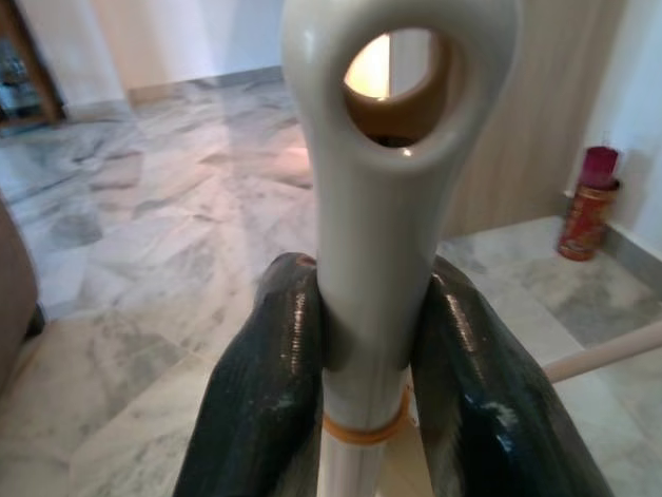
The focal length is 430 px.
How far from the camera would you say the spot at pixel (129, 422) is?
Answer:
0.925 m
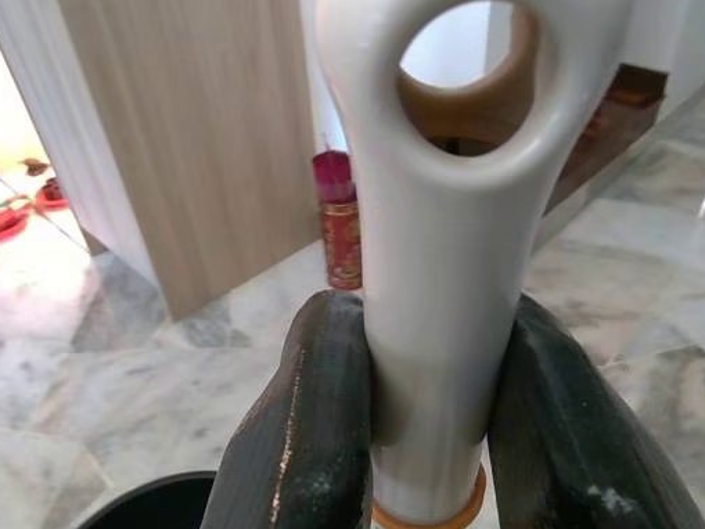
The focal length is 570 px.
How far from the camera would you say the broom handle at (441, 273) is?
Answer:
0.065 m
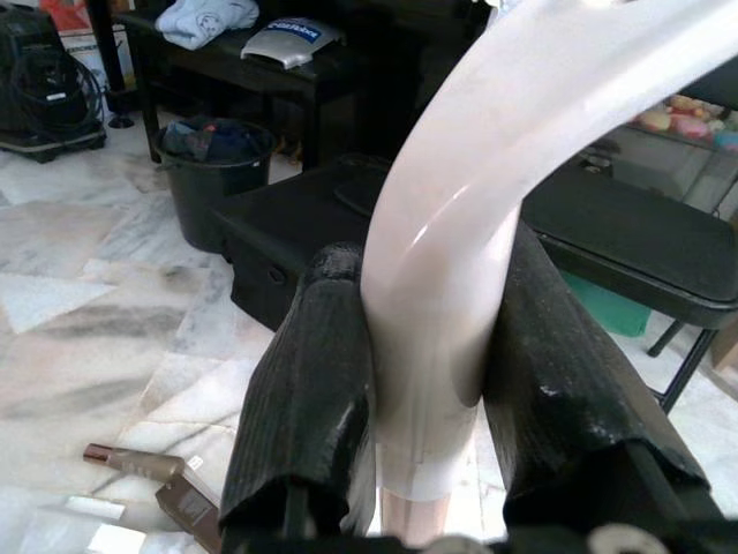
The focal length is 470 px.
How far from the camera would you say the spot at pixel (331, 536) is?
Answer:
0.070 m
